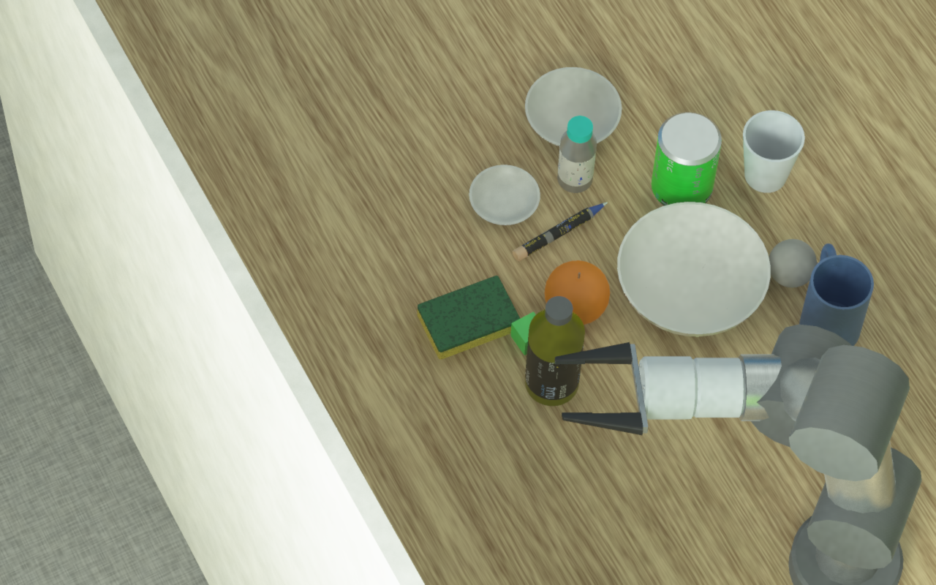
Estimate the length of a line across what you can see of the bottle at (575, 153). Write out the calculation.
True size: about 4.1 cm
Edges: (560, 152), (595, 156)
Apparent size = sqrt((595 - 560)^2 + (156 - 152)^2) = 35 px
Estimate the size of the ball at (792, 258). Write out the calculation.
True size: about 5.5 cm
Edges: (792, 239), (792, 287)
Apparent size = 287 - 239 = 48 px
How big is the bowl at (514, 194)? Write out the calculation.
True size: about 8.3 cm
Edges: (469, 194), (540, 194)
Apparent size = 540 - 469 = 71 px
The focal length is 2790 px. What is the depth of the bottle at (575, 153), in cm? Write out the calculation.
Depth = focal length * true size / apparent size = 2790 * 4.1 / 35 = 326.8 cm
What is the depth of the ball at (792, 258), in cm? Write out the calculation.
Depth = focal length * true size / apparent size = 2790 * 5.5 / 48 = 319.7 cm
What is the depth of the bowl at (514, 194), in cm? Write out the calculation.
Depth = focal length * true size / apparent size = 2790 * 8.3 / 71 = 326.2 cm
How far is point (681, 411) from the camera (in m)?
3.00
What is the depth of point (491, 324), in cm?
320.9
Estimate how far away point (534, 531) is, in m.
3.10
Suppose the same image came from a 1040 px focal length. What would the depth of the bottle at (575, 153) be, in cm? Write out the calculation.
Depth = focal length * true size / apparent size = 1040 * 4.1 / 35 = 121.8 cm
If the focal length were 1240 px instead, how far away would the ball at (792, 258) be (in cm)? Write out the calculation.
Depth = focal length * true size / apparent size = 1240 * 5.5 / 48 = 142.1 cm
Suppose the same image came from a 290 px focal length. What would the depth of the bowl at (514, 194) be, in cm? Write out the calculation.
Depth = focal length * true size / apparent size = 290 * 8.3 / 71 = 33.9 cm
